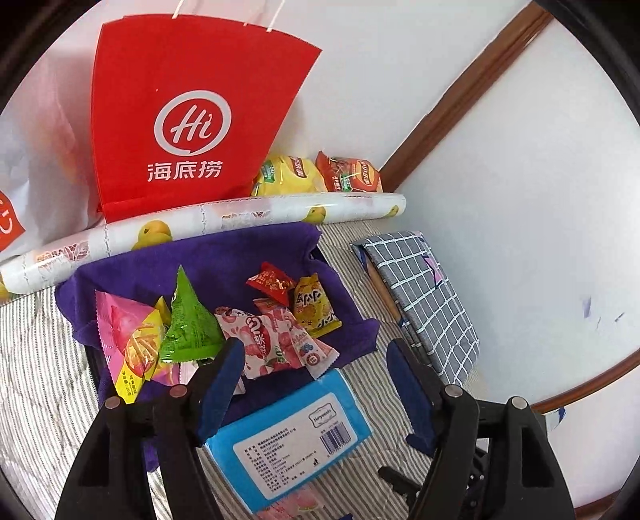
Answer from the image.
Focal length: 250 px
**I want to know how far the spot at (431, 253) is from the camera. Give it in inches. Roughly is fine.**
21 inches.

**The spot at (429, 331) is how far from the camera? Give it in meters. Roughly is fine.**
0.39 meters.

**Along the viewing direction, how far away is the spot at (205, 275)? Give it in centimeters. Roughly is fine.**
29 centimeters.

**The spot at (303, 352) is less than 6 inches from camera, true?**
No.

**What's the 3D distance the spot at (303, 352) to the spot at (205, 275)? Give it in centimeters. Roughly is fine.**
15 centimeters.

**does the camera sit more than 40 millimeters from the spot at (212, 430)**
Yes.

